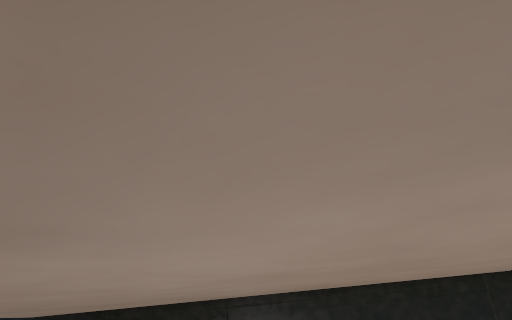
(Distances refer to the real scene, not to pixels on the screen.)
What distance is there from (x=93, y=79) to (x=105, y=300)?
1370 mm

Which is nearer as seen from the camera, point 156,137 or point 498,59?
point 498,59

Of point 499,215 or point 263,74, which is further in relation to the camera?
point 499,215

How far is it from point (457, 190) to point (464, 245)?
1.587ft

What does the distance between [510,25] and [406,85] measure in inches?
1.83

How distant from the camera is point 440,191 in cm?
37.6

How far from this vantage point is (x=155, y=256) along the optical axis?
23.03 inches

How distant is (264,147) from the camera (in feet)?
0.790

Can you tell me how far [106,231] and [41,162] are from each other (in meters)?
0.193

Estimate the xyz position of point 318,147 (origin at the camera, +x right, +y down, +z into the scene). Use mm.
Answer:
(38, -8, 248)

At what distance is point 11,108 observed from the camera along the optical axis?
0.175 metres

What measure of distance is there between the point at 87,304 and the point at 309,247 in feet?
3.792

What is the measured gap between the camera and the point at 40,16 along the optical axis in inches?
4.98

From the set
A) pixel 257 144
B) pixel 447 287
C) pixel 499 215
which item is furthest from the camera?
pixel 447 287

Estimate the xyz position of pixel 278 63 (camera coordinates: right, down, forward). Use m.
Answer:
(0.009, -0.038, 0.161)

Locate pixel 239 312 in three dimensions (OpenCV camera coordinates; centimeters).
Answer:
(-7.9, 72.6, 193.0)

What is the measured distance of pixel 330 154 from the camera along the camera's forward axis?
26.1 centimetres

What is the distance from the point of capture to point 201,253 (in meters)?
0.596

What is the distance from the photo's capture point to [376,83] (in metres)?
0.183

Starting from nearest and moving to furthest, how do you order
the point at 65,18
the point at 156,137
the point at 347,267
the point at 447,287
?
the point at 65,18 < the point at 156,137 < the point at 347,267 < the point at 447,287

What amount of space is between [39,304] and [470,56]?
4.678ft

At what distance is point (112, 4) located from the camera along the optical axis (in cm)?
12.4

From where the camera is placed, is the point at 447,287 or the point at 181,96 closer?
the point at 181,96
